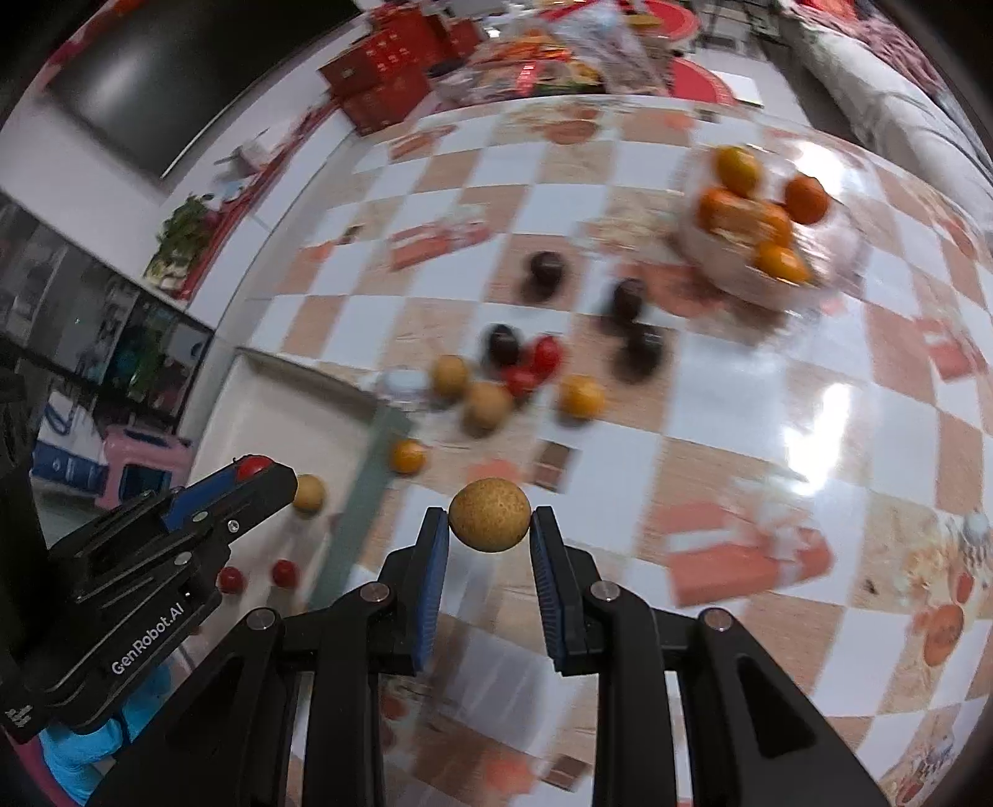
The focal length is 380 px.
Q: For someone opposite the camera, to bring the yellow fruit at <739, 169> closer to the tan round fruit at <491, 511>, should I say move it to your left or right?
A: Right.
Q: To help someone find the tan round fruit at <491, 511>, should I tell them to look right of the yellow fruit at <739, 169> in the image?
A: No.
